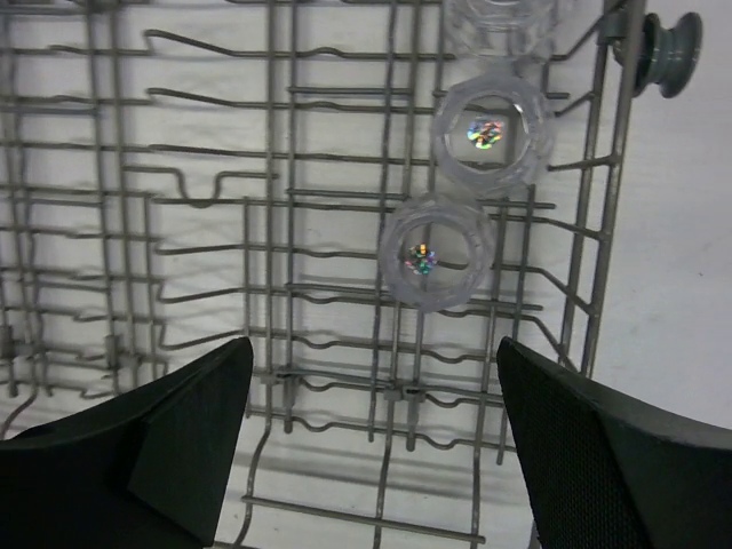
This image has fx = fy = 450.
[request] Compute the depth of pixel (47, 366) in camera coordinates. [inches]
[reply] 13 inches
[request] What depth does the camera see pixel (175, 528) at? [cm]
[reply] 9 centimeters
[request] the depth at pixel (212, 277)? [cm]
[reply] 30 centimeters
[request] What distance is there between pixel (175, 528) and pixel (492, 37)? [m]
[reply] 0.20 meters
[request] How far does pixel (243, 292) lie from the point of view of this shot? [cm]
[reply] 30 centimeters
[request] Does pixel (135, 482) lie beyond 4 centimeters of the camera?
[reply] yep
